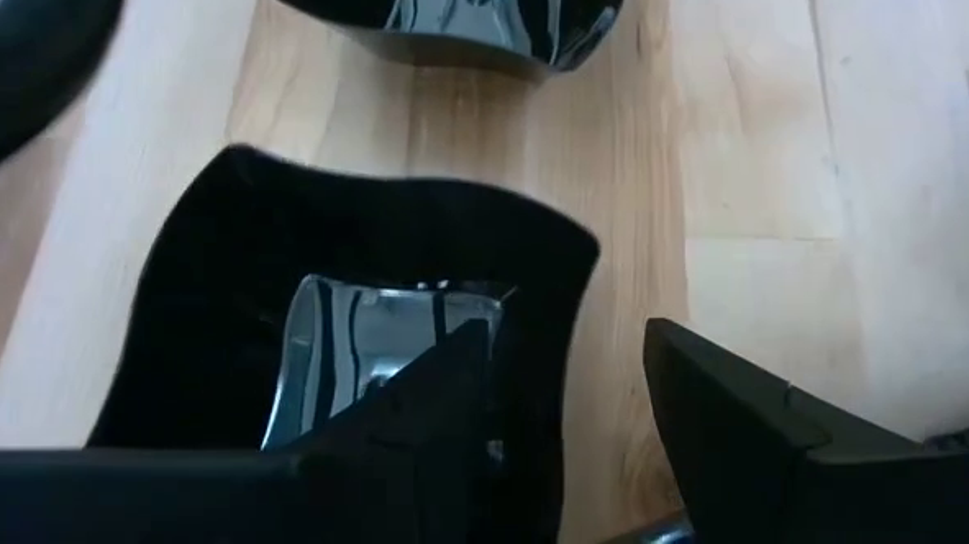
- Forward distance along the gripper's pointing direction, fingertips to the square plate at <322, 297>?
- 2.6 centimeters.
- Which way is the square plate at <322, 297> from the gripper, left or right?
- Left.
